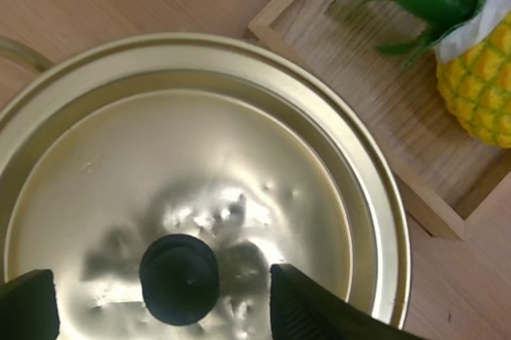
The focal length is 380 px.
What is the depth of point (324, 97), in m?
0.137
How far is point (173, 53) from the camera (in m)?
0.131
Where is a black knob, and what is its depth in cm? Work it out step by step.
Location: (177, 279)
Edges: (141, 285), (218, 274)
Size in pixels = sqrt((218 - 141)^2 + (285 - 274)^2) = 78 px
Physical size: about 2.3 cm
Depth = focal length * physical size / size in pixels = 380 * 2.3 / 78 = 11.2 cm
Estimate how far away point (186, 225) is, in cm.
13.4
